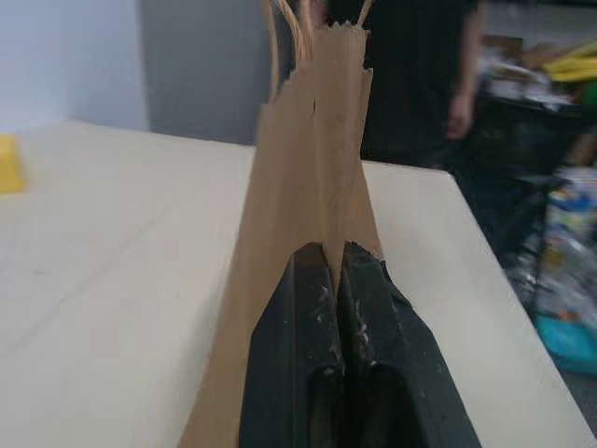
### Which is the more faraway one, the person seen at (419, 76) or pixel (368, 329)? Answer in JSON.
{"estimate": "person seen at (419, 76)"}

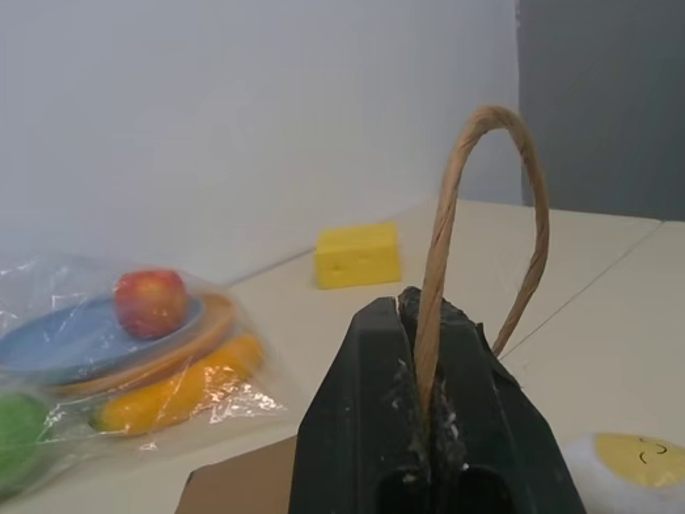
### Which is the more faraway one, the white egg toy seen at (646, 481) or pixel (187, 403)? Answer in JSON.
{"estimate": "pixel (187, 403)"}

